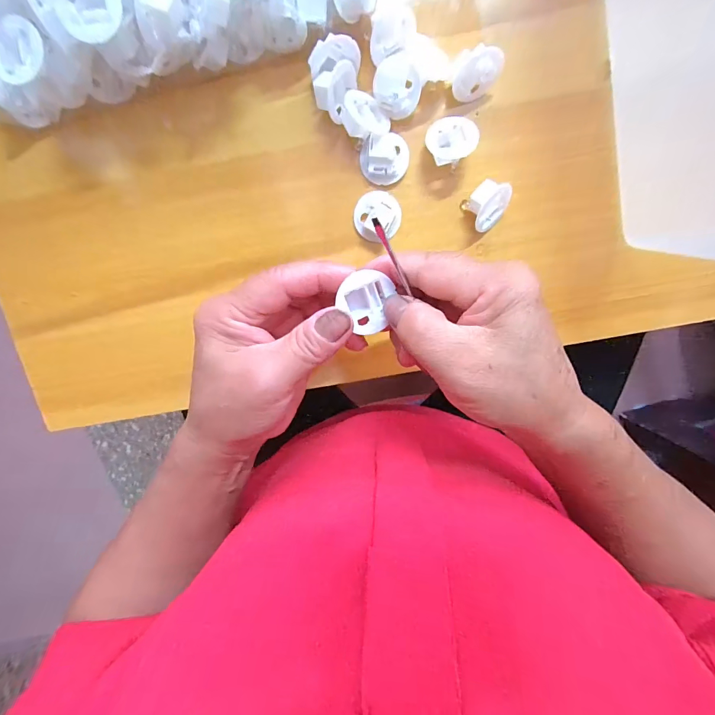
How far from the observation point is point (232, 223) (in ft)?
0.954

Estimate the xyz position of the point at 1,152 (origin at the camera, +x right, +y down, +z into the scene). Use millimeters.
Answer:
(-254, -146, 279)

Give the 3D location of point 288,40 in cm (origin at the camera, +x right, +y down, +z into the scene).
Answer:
(-4.3, -19.9, 24.2)

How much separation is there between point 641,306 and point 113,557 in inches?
16.33

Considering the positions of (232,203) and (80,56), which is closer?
(80,56)

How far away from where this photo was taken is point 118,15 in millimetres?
202

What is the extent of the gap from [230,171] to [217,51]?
0.223ft

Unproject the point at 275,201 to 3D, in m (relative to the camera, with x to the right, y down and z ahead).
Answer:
(-0.060, -0.115, 0.283)

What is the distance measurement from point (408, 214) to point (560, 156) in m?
0.112

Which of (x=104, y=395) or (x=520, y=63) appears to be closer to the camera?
(x=520, y=63)

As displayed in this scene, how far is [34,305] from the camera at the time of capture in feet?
0.978

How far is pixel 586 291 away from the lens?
0.902 feet

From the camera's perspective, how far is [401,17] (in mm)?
236

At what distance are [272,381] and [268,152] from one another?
0.182 metres

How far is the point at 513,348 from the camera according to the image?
15.8cm

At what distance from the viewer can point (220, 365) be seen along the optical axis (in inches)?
7.43

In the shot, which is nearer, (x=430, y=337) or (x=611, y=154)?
(x=430, y=337)

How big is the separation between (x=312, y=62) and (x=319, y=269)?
0.146 metres

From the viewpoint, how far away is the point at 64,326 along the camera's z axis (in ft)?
0.988

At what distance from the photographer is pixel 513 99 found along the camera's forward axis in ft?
0.835

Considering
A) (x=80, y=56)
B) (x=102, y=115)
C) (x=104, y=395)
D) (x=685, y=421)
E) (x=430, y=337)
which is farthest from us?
(x=685, y=421)

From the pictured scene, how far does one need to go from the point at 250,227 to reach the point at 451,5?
19.1cm

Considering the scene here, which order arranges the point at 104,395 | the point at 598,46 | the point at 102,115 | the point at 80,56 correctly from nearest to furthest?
the point at 80,56 < the point at 598,46 < the point at 102,115 < the point at 104,395
